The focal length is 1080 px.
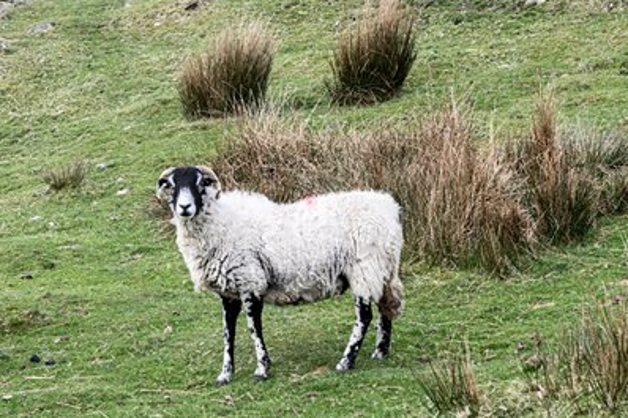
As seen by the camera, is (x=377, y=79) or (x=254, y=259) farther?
(x=377, y=79)

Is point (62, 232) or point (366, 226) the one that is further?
point (62, 232)

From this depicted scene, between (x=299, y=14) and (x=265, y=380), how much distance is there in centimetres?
1447

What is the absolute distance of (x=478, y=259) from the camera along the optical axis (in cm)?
907

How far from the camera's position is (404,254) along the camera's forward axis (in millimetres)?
9503

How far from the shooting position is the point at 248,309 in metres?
7.26

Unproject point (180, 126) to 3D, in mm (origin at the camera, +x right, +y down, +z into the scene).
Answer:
(-1884, -1159, 15209)

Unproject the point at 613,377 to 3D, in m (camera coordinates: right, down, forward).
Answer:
(1.53, 0.86, 5.55)

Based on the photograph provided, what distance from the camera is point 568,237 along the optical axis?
9.34 meters

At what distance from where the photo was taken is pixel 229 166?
1158 cm

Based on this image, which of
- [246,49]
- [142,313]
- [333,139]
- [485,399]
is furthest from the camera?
[246,49]

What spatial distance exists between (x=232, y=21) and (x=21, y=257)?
10.8 metres

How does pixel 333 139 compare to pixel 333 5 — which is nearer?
pixel 333 139

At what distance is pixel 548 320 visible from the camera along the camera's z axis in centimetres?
767

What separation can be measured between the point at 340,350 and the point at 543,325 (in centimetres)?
144

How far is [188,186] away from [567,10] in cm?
1208

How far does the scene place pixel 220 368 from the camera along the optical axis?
25.0 ft

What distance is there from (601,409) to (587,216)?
412 centimetres

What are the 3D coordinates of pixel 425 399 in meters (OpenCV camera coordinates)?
(0.64, 1.10, 6.23)

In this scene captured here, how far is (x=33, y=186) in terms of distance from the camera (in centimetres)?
1409

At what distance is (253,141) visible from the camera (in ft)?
39.0

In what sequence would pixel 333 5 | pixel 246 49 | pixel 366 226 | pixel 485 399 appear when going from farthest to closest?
pixel 333 5
pixel 246 49
pixel 366 226
pixel 485 399

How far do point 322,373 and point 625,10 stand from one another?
1166cm
